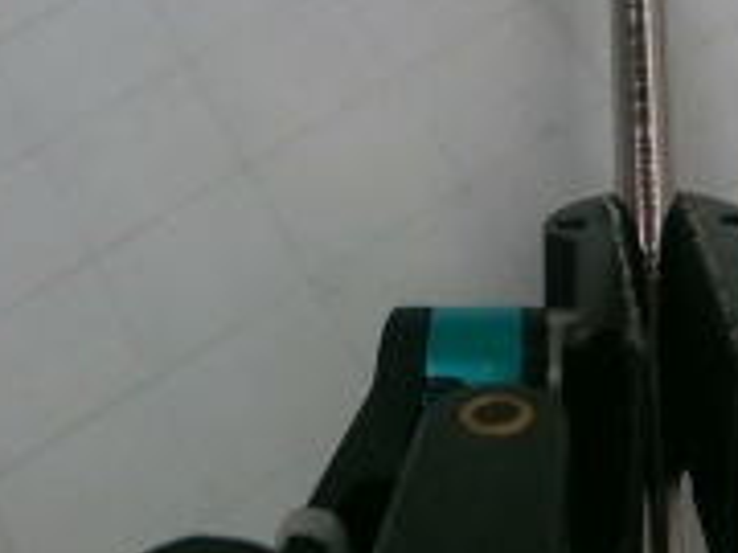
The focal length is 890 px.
> What's the z-distance of point [129, 509] from the camera (mm)?
118
> farther from camera: point [26, 55] than point [161, 489]? (yes/no)
yes
> Camera-to-point [194, 325] range (mm)?
122
> Distance between point [194, 325] and point [297, 145] please
(in mm)
27
> Need depth of point [215, 432] from the camera. (in mm)
118
> Please report the distance between the lens and point [51, 174]. (in mm)
134
> Less than 200 mm from the camera: is that where point [297, 145] is? (yes/no)
yes
> Point [26, 55] from point [129, 509], distance (mm)?
68
